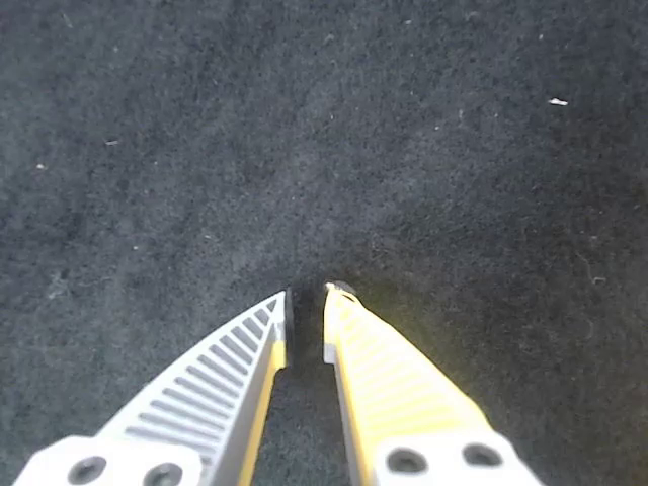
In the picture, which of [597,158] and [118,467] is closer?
[118,467]

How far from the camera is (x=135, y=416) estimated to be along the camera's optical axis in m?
0.08

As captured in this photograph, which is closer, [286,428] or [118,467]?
[118,467]

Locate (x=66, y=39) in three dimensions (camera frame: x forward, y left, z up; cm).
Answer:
(12.1, 6.5, 5.2)

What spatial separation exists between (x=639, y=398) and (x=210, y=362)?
0.12m

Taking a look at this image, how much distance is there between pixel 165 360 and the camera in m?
0.13

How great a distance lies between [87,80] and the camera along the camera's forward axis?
0.12m

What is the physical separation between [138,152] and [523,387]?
0.411 feet

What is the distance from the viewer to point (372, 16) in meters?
0.12

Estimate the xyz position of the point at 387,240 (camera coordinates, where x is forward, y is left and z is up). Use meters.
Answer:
(0.126, -0.020, -0.001)

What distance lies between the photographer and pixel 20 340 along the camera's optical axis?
0.13 metres

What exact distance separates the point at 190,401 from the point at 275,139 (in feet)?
0.23

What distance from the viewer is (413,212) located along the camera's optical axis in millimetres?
125

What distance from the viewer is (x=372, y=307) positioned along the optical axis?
128 mm

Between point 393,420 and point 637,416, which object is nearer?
point 393,420

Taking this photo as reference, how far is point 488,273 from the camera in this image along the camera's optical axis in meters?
0.13

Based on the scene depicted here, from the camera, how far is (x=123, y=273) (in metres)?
0.13

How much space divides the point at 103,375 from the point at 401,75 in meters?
0.12

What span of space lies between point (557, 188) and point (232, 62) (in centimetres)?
9.3

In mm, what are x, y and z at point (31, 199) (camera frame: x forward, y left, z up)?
(126, 77, 10)

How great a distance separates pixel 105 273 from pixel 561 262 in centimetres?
12.6
